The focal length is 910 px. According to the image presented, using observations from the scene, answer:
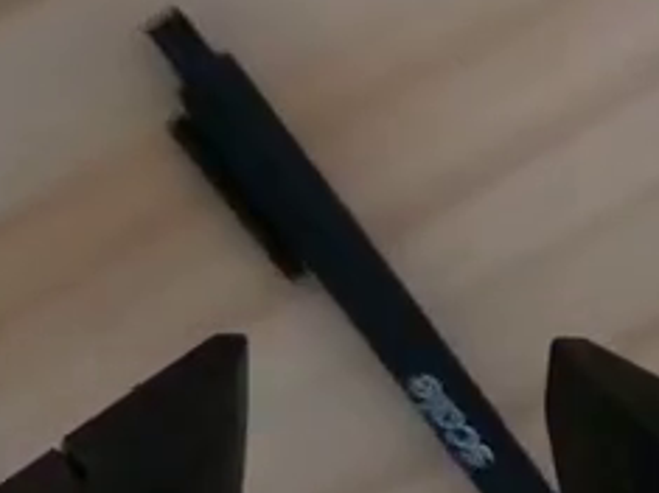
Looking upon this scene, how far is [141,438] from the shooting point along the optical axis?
7.7 cm

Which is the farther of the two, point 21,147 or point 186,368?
point 21,147

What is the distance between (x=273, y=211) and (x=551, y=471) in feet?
0.217

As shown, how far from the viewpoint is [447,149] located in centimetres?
14.0

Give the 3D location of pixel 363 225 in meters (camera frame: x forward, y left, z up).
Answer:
(0.140, -0.005, 0.003)

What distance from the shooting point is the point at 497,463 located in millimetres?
146

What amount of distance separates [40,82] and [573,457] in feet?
0.284

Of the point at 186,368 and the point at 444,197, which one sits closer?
the point at 186,368

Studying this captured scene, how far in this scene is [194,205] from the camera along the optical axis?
0.135 m

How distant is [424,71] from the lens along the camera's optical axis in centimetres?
13.7

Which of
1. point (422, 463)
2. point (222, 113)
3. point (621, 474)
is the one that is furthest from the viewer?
point (422, 463)

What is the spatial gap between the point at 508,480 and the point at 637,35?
0.243ft

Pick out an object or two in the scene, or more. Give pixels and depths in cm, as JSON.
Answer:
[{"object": "slim black pen", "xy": [349, 264], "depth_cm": 13.6}]

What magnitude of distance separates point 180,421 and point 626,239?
0.093 m

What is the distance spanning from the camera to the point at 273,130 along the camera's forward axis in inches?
5.10

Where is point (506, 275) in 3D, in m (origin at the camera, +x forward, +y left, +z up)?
(0.146, -0.028, -0.005)

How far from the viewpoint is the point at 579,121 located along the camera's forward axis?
14.3cm

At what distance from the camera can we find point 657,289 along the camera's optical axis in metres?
0.152
